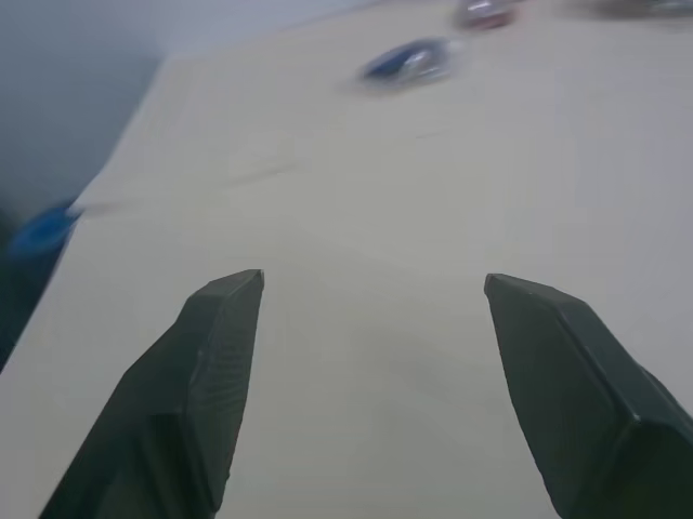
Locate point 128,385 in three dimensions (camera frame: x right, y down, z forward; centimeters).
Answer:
(-3.2, 1.8, 6.1)

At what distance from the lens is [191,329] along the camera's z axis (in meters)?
0.069

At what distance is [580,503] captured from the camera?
2.51 inches

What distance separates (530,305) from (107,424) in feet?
0.240

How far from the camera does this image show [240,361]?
0.081 m

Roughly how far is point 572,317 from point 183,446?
0.210 ft

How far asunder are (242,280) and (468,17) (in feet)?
1.630

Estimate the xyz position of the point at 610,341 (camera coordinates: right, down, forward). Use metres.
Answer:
(0.041, 0.013, 0.066)

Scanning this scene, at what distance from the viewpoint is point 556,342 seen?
0.232 feet

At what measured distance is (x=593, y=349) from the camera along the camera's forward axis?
0.213ft

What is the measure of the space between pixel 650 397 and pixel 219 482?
6.5 centimetres

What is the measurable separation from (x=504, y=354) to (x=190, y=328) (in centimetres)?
6.4

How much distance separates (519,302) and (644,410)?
0.104 feet

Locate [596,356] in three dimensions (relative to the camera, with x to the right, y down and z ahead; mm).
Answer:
(38, 14, 64)

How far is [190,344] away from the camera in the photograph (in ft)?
0.217

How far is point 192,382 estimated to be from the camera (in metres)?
0.061

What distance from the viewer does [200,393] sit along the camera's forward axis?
0.062 meters

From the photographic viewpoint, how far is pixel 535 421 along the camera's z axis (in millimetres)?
74
